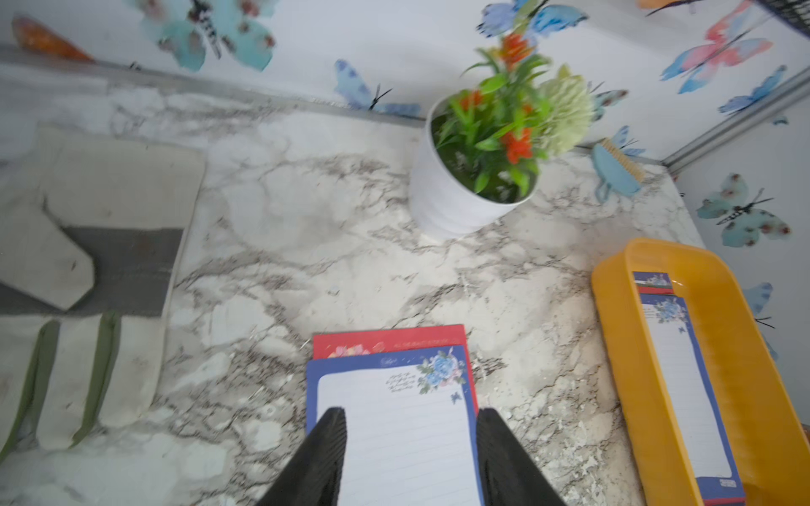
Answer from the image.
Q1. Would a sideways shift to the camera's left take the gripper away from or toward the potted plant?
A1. Away from.

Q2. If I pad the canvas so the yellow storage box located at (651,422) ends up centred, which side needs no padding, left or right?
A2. Left.

